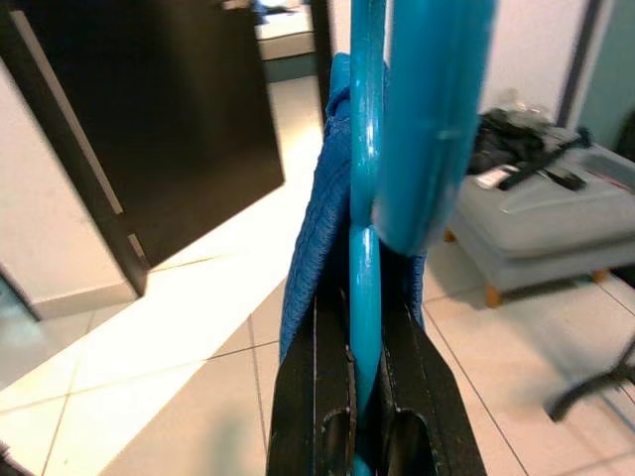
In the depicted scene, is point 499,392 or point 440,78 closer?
point 440,78

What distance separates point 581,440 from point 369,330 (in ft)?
3.499

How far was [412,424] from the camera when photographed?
0.218 feet

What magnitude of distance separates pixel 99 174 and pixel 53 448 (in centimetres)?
72.2

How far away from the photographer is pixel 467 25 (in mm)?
54

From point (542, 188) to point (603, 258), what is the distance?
228 millimetres

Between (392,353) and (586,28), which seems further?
(586,28)

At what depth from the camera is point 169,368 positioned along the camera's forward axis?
113.0 centimetres

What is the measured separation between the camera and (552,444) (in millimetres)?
867

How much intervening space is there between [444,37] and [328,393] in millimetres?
56

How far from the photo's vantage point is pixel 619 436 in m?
0.857

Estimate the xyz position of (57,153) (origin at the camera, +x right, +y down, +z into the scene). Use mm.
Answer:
(-668, -201, 1036)

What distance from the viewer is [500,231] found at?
36.80 inches

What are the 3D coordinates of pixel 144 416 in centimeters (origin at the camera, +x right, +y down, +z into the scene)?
(-43.9, 47.5, 102.3)

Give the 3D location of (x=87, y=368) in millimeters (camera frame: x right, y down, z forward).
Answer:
(-651, 391, 1142)

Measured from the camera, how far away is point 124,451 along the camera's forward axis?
959 millimetres

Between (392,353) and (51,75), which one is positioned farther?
(51,75)

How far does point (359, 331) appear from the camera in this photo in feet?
0.225

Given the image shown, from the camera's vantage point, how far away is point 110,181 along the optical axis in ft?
3.967

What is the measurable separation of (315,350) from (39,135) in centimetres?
118.5

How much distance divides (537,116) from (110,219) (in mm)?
1248
